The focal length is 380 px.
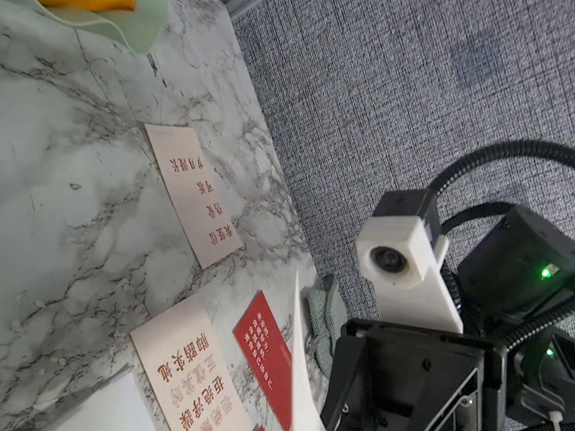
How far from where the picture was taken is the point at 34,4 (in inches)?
9.27

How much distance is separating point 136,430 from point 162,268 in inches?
5.01

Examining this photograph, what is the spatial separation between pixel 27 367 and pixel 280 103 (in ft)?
1.999

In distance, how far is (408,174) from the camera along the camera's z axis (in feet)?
2.220

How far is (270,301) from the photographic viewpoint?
488mm

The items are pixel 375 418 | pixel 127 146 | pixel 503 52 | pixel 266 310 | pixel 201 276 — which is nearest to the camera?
pixel 375 418

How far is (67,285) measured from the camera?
241 mm

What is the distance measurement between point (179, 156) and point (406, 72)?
432 millimetres

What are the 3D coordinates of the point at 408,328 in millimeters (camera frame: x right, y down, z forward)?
(70, 62, 212)

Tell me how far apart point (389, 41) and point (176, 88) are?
0.386 metres

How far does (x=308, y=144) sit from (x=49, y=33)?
0.474 meters

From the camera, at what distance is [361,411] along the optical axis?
21.1 centimetres

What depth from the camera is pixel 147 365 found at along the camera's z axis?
0.897ft

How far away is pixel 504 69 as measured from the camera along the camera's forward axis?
0.618 metres

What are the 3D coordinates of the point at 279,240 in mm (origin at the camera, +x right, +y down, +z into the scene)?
(-11, 40, 577)

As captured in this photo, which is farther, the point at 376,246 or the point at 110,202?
the point at 110,202

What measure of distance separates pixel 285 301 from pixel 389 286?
1.142 feet

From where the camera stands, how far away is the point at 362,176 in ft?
2.299

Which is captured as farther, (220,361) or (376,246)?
(220,361)

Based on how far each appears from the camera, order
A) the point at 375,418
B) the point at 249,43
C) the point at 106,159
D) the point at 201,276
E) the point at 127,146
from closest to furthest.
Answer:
the point at 375,418 → the point at 106,159 → the point at 127,146 → the point at 201,276 → the point at 249,43

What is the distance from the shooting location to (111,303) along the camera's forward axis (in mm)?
266

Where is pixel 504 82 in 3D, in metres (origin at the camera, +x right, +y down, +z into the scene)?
(0.336, -0.188, 0.619)

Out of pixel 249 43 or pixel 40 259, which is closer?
pixel 40 259
